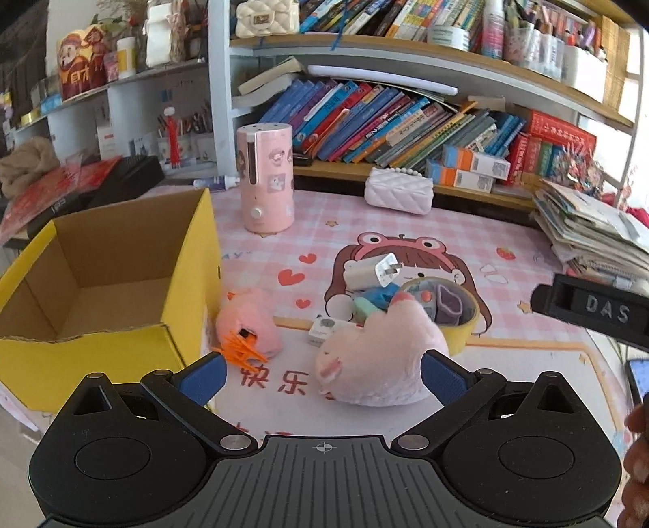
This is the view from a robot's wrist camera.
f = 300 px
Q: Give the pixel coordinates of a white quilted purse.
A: column 400, row 191
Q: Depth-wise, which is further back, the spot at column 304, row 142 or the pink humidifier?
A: spot at column 304, row 142
